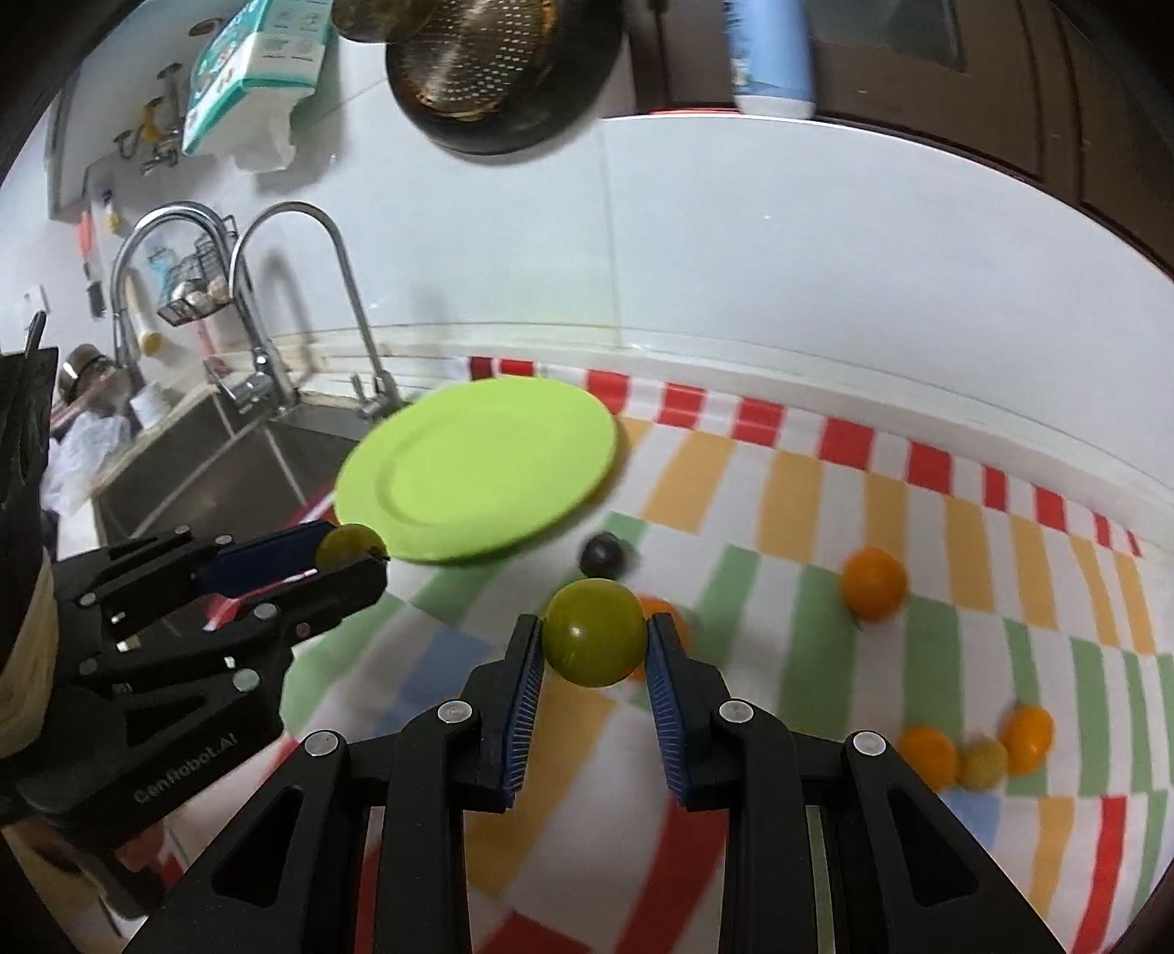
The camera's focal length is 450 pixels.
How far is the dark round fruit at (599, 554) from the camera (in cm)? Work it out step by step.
Real size ≈ 2.5 cm
Endpoints: (581, 553), (626, 556)
Size in pixels = √((626 - 581)² + (556 - 553)²) = 45 px
Depth = focal length × real size / size in pixels = 450 × 2.5 / 45 = 25.0 cm
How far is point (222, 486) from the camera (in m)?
0.423
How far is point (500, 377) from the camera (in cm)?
43.2
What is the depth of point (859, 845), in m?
0.045
